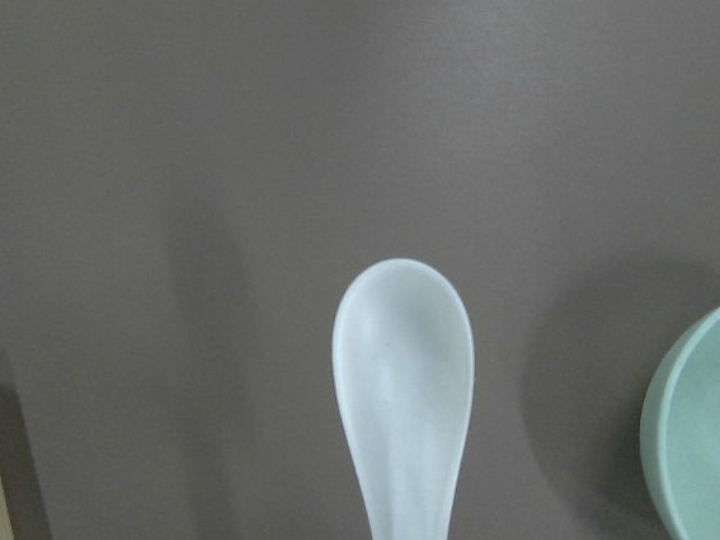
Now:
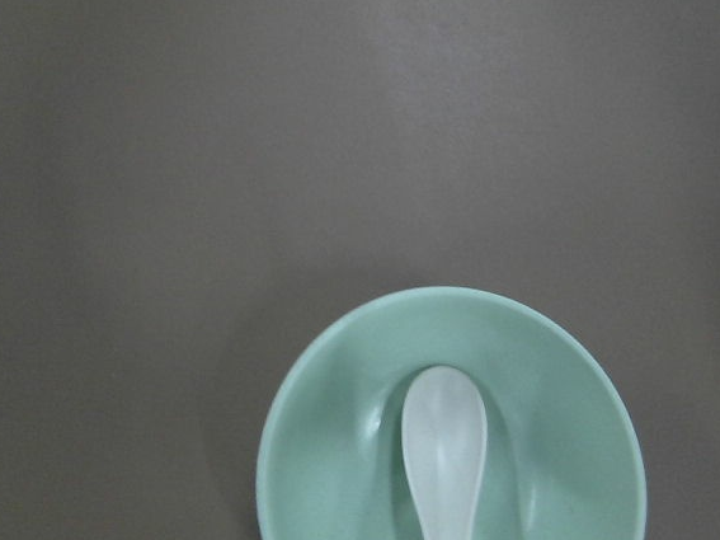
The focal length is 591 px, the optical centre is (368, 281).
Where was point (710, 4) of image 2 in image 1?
out of view
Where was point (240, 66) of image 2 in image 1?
[467, 48]
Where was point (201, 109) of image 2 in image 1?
[435, 96]
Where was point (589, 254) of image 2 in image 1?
out of view
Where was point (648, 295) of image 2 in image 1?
out of view
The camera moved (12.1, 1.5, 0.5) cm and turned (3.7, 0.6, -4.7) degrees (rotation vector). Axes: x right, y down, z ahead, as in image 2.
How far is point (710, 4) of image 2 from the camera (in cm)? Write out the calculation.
In image 1: out of view, so can't triangulate
Depth ≈ 32.0 cm
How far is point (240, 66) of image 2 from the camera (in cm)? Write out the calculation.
In image 1: (467, 48)
Lens distortion: small
With the camera's turn undone = (467, 48) rotated by (-3.7, -0.6, 4.7) degrees = (475, 100)
Disparity in x = 475 − 240 = 235 px
Pixels from centre = 475 − 368 = 107 px
Depth = (focal length × move right − pixels from centre × move ahead) / disparity = (591 × 12.1 − 107 × 0.5) / 235 = (7151.1 − 53.5) / 235 = 7097.6 / 235 = 30.2 cm
